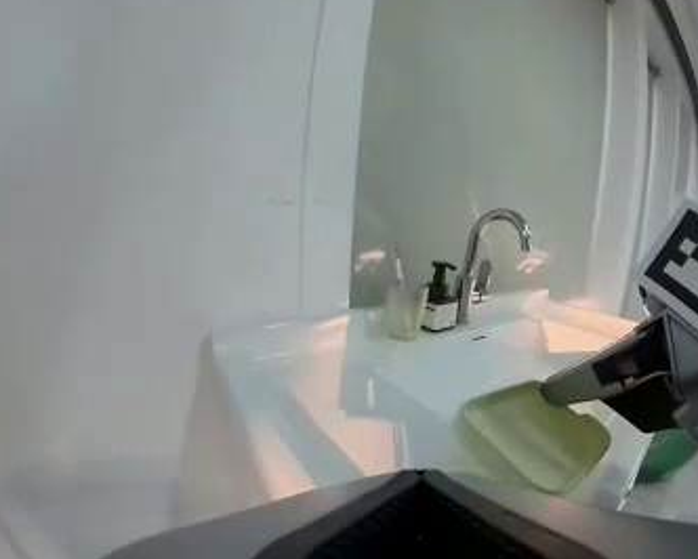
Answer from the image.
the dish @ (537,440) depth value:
187 millimeters
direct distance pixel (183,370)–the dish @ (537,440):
505 millimeters
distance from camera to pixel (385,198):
779 millimeters
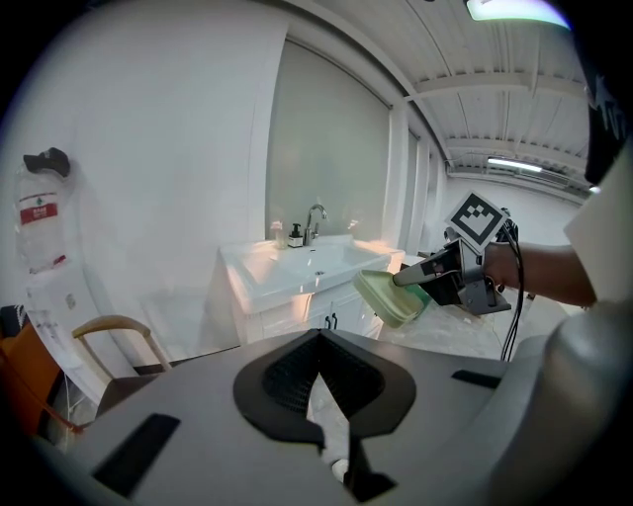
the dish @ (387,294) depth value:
206 millimeters
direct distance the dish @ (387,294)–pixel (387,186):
2032 millimeters
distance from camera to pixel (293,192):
1030 millimeters
